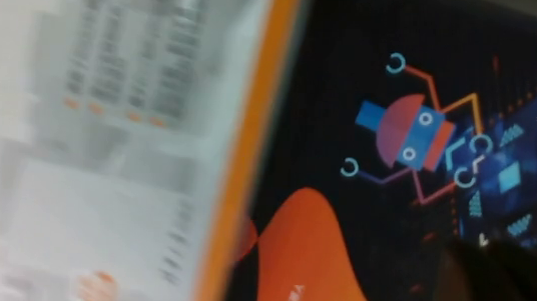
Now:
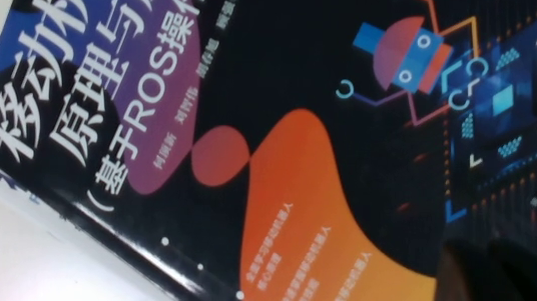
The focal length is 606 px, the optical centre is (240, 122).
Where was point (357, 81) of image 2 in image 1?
[361, 159]
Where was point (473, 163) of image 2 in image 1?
[483, 242]
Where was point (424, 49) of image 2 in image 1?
[426, 126]
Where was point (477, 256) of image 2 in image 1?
on the gripper
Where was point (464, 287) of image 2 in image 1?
on the gripper
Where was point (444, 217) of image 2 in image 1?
hidden
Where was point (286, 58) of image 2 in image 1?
[289, 137]
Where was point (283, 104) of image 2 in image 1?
[288, 183]
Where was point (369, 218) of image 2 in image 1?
[381, 300]
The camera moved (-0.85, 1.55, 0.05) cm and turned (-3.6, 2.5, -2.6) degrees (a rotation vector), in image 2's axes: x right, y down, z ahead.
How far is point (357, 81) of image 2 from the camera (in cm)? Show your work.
Match in image 1: (361, 159)
Lens distortion: small
With the camera's turn undone = (361, 159) rotated by (3.6, -2.5, 2.6) degrees = (333, 126)
Shift in y = 126 - 81 = 45 px
Pixels from centre = 126 - 122 = 4 px
Depth = (focal length × move down - pixels from centre × move ahead) / shift = (606 × 1.55 - 4 × 0.05) / 45 = (939.3 - 0.2) / 45 = 939.1 / 45 = 20.9 cm
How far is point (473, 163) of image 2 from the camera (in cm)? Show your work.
Match in image 1: (483, 242)
Lens distortion: small
With the camera's turn undone = (483, 242) rotated by (3.6, -2.5, 2.6) degrees = (446, 211)
Shift in y = 211 - 163 = 48 px
Pixels from centre = 211 - 122 = 89 px
Depth = (focal length × move down - pixels from centre × move ahead) / shift = (606 × 1.55 - 89 × 0.05) / 48 = (939.3 - 4.45) / 48 = 934.85 / 48 = 19.5 cm
